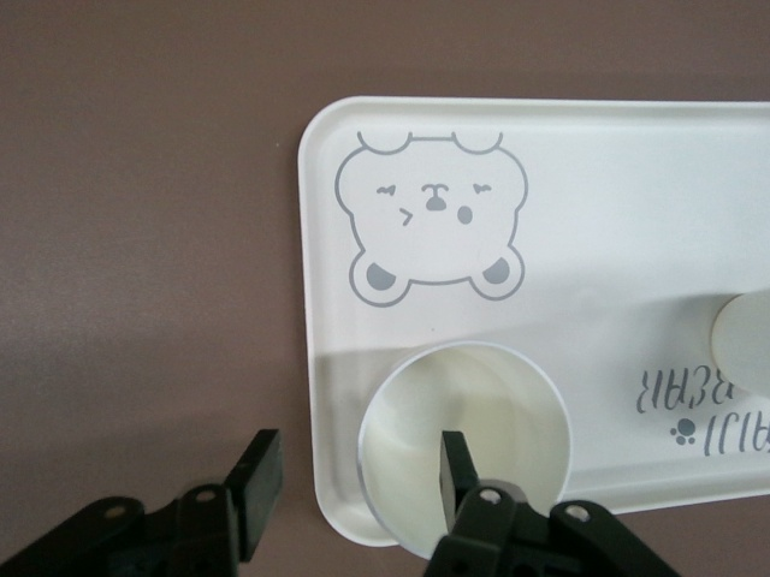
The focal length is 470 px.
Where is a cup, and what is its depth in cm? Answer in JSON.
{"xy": [741, 325], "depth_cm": 24.9}
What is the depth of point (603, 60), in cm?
26.1
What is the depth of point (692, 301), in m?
0.264
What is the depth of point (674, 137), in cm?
26.4
